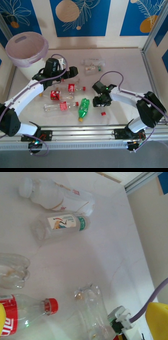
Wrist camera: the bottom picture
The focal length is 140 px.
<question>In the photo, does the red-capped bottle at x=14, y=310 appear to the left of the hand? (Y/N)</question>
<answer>Y</answer>
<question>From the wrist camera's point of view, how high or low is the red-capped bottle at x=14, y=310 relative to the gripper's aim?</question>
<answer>90 millimeters down</answer>
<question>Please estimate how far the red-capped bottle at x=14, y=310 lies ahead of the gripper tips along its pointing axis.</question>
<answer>86 millimeters</answer>
